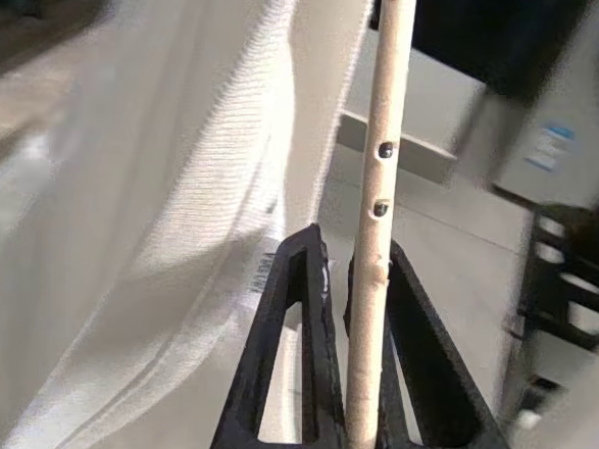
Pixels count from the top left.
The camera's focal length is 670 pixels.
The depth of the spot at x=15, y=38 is 0.958 m.
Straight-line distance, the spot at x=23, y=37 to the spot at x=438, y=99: 0.870 m.
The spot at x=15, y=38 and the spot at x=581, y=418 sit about 0.896 m from each other.
